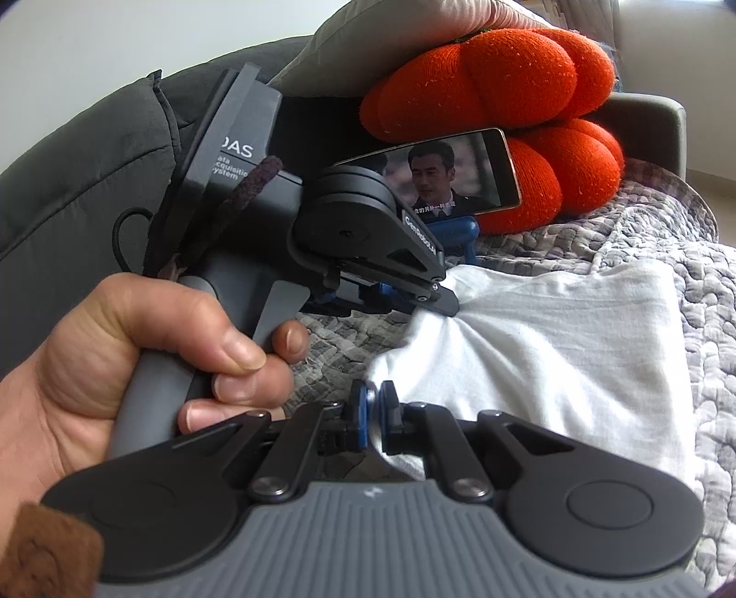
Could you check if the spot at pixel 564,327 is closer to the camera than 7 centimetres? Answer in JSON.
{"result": false}

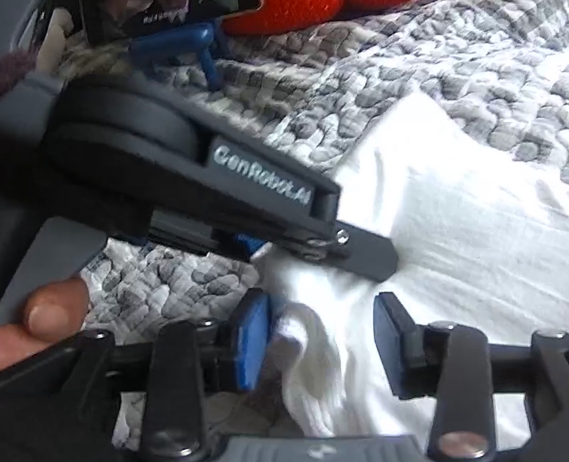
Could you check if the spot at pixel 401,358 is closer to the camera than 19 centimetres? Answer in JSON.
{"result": true}

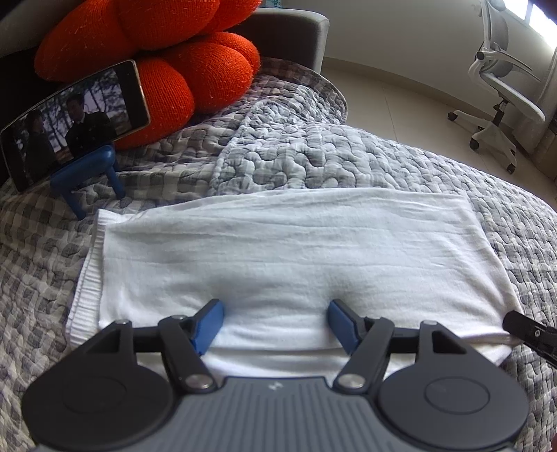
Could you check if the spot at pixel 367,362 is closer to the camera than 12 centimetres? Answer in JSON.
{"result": true}

